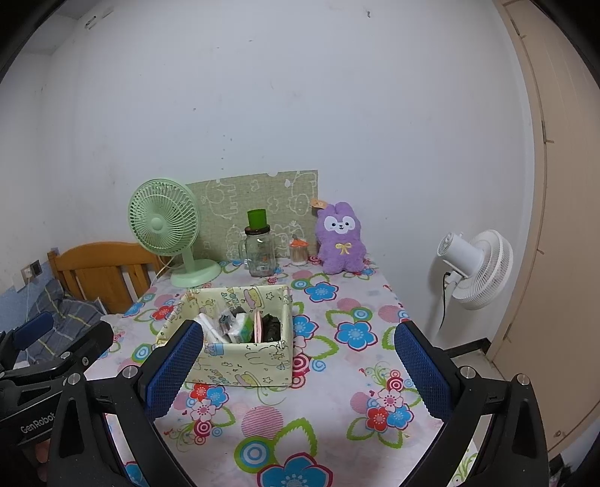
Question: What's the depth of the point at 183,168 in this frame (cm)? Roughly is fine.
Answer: 67 centimetres.

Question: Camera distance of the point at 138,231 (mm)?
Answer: 511 millimetres or so.

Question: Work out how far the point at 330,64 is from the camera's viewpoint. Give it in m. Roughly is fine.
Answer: 0.54 metres, roughly.

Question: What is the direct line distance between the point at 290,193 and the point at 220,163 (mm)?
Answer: Looks like 249 millimetres.

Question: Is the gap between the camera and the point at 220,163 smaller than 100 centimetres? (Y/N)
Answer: Y

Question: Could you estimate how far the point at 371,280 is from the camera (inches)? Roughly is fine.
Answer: Roughly 24 inches.

